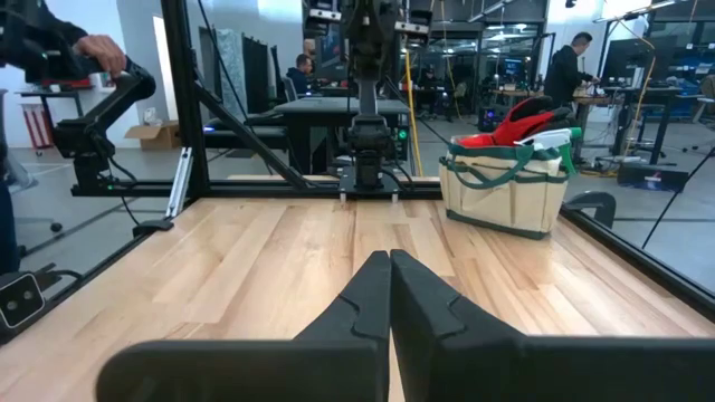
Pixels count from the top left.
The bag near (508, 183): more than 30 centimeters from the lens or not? yes
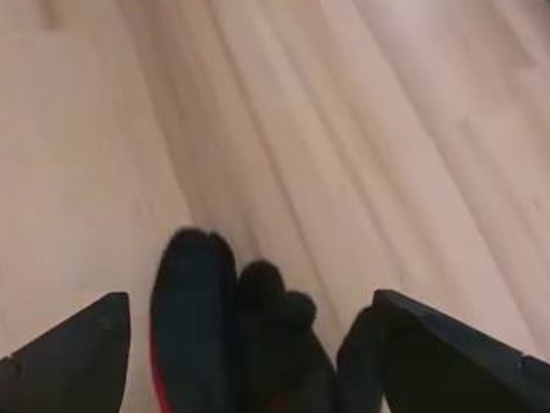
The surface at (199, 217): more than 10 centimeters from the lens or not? yes
